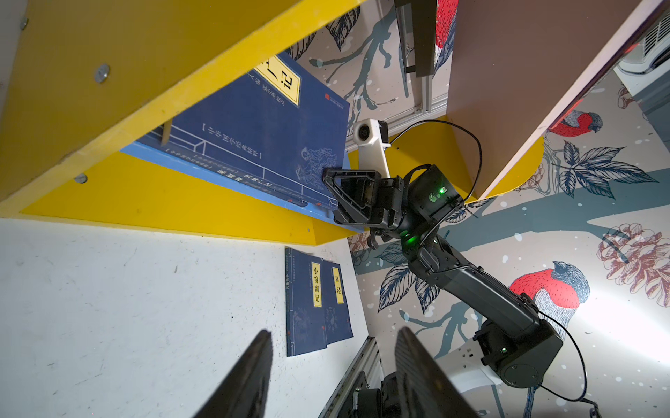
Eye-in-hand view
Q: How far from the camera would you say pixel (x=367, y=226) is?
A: 307 millimetres
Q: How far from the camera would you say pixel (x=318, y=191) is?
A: 268 millimetres
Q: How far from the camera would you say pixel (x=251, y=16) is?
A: 90 millimetres
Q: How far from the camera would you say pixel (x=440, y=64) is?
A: 728 millimetres
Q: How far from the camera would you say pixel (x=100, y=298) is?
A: 208 millimetres
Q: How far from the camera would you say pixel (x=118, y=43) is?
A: 126 millimetres
